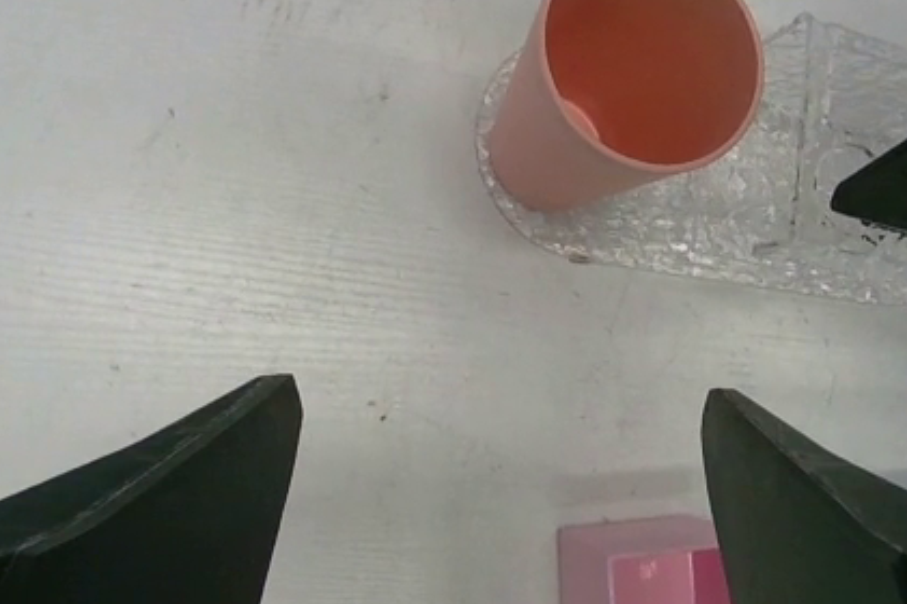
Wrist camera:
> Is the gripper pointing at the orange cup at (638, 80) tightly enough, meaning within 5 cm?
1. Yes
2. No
2.
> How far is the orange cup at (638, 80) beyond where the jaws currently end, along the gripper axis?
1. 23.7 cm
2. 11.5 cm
1.
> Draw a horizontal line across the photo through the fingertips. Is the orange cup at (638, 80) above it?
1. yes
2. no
1.
